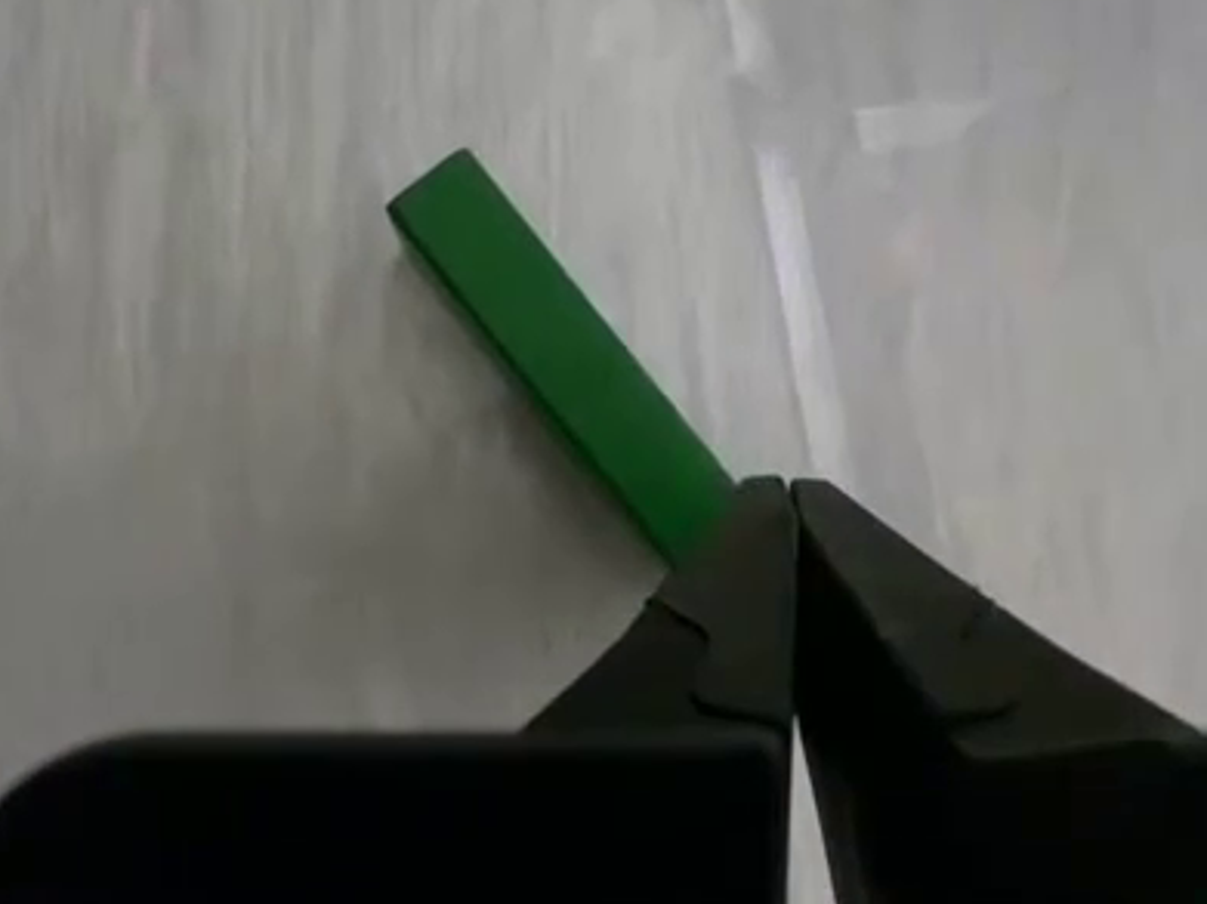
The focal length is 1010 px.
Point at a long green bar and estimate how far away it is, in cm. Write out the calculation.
Pixel: (554, 359)
Endpoints: (527, 388), (606, 324)
Span in the image = sqrt((606 - 527)^2 + (388 - 324)^2) = 102 px
True span: about 1.5 cm
Depth = focal length * true span / span in the image = 1010 * 1.5 / 102 = 14.9 cm
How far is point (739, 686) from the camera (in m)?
0.06
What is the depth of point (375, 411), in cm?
15.9
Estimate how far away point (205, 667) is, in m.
0.15
